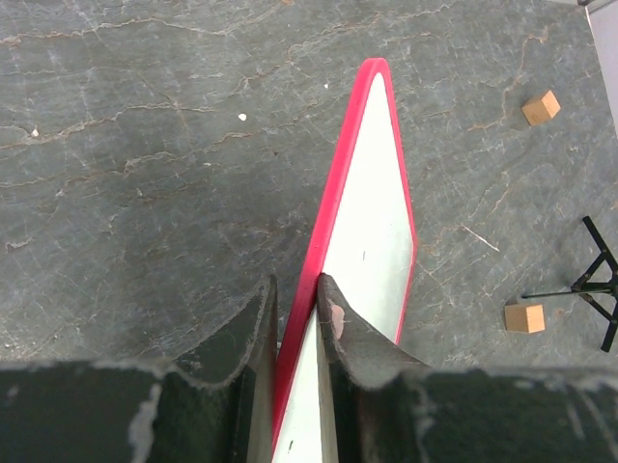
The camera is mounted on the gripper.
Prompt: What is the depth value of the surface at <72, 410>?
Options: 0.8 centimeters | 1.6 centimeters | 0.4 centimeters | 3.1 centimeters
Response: 3.1 centimeters

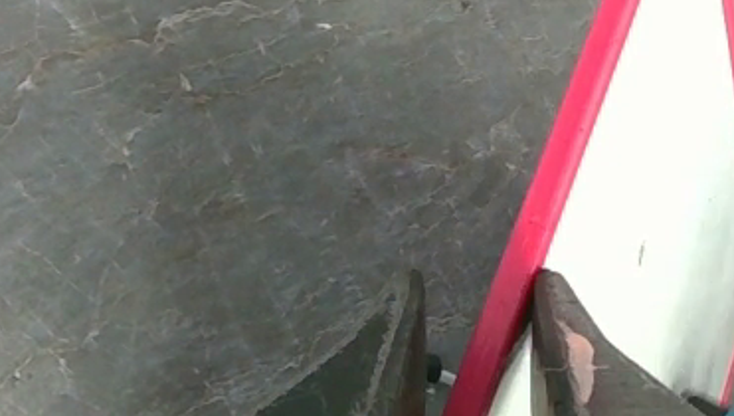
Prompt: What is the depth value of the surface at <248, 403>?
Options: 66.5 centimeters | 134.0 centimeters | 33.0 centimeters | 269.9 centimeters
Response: 33.0 centimeters

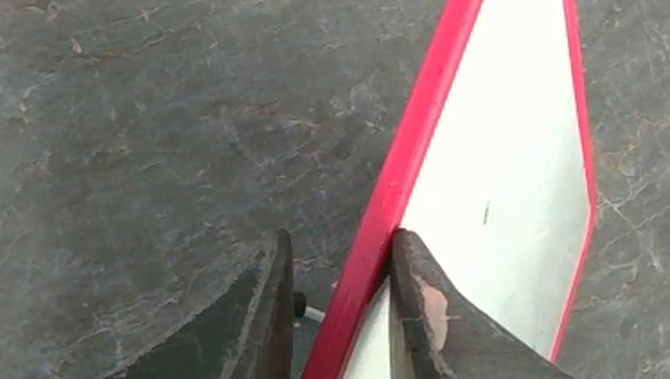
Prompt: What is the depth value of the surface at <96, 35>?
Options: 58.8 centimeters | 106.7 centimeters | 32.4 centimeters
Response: 32.4 centimeters

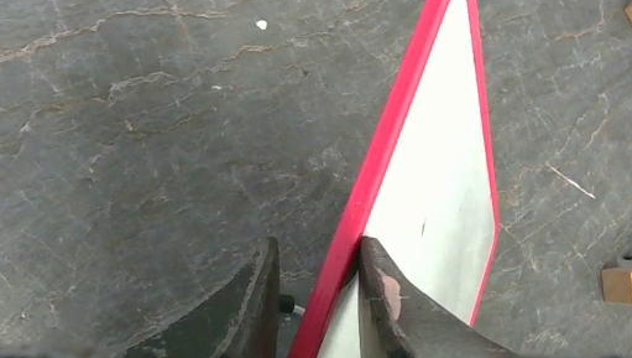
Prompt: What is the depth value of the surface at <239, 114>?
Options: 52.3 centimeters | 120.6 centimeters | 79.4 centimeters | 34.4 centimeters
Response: 34.4 centimeters

